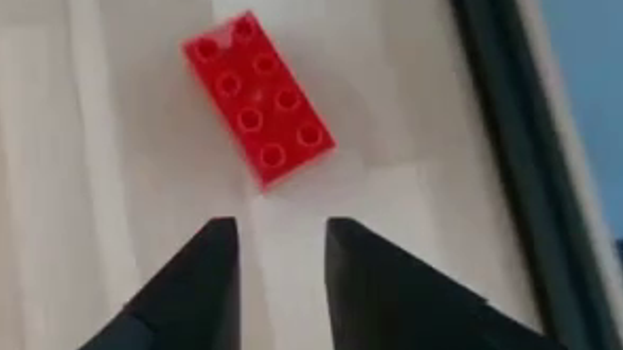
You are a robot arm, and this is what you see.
Query: In the real world, how wide is the red block?
Result: approx. 3.2 cm
Query: Tell me how long the red block is, end to end.
Result: approx. 6.6 cm
Query: What is the depth value of the red block?
Result: approx. 27.2 cm
